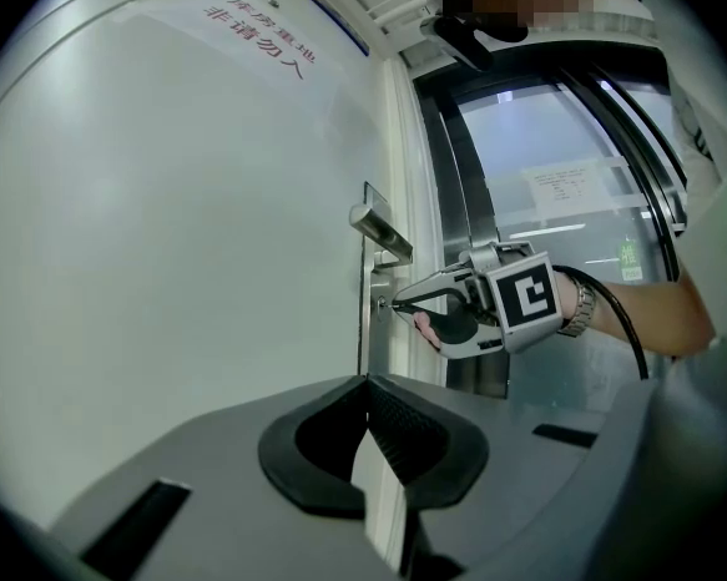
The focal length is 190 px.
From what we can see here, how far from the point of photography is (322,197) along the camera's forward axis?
20.8 cm

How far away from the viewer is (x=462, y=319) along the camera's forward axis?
0.190m

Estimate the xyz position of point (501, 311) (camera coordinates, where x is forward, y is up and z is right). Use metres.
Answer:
(0.130, -0.017, 0.110)

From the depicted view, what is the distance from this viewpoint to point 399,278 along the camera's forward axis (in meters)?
0.318

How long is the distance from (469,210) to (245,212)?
0.753 meters

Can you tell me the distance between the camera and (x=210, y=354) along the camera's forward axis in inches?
4.34

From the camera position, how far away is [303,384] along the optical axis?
0.172 m

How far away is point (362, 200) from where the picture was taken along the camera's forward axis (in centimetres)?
27.3

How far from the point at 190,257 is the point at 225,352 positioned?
74 millimetres

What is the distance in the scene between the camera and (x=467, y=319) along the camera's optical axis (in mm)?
183

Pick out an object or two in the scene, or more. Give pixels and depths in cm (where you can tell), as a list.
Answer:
- white door [186,215]
- small key [389,303]
- lever handle [382,231]: 18.2 cm

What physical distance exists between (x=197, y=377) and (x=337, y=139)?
327mm

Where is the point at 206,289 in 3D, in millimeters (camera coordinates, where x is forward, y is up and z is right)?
(112, 0, -113)

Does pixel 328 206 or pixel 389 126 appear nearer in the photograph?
pixel 328 206

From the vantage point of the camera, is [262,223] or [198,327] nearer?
[198,327]

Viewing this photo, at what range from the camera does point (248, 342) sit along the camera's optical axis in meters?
0.135

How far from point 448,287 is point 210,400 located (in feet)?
0.832
